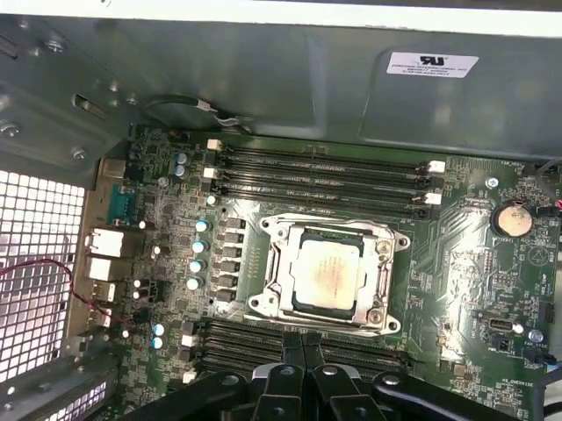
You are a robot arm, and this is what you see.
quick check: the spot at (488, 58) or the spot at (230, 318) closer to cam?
The spot at (488, 58).
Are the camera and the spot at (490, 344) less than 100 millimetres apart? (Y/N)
N.
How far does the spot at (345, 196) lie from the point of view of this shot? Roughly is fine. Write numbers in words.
Two hundred forty millimetres.
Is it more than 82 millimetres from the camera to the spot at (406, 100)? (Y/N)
Y.
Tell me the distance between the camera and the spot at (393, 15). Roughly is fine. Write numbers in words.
Ninety-five millimetres.
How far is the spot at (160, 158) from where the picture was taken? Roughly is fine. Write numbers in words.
Two hundred sixty-three millimetres.
